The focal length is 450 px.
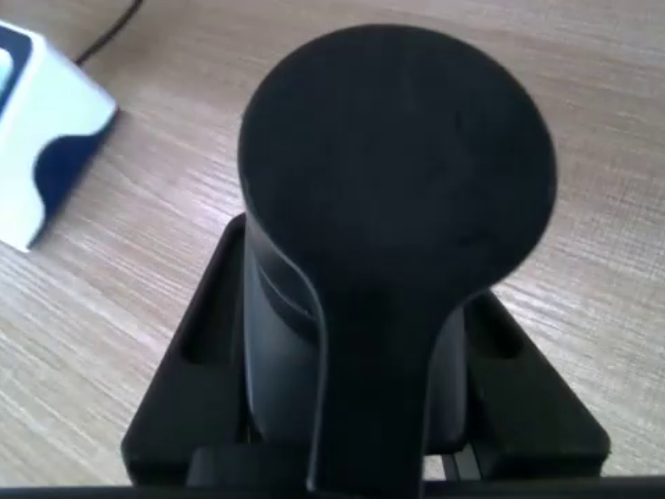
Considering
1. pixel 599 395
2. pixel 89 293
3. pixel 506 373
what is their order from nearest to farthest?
pixel 506 373 → pixel 599 395 → pixel 89 293

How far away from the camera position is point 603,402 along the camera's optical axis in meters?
0.19

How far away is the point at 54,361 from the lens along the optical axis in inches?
9.33

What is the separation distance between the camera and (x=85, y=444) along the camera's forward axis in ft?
0.72

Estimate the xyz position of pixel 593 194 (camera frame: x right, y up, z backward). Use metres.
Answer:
(0.122, 0.026, -0.223)

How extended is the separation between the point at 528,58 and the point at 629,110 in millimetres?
56

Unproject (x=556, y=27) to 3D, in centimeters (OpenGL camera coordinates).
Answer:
(12.2, 12.3, -25.8)

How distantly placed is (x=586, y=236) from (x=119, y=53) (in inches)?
12.19

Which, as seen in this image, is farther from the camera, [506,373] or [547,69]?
[547,69]

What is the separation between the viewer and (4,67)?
0.22 metres

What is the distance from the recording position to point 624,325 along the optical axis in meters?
0.20

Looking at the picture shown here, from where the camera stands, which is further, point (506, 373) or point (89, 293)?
point (89, 293)

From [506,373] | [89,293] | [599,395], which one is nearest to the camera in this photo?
[506,373]

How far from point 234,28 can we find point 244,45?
0.02 m

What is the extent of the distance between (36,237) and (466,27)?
0.944ft

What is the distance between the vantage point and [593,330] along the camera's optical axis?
0.664 ft

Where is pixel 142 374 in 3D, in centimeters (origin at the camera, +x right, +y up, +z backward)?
(-9.8, -6.4, -22.3)

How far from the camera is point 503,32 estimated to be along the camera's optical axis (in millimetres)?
261

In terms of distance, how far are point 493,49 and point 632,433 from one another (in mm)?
198

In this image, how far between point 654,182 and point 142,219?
264 mm

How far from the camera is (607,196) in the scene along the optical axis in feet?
0.73

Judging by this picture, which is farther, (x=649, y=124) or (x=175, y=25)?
(x=175, y=25)

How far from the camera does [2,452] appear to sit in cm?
22.6
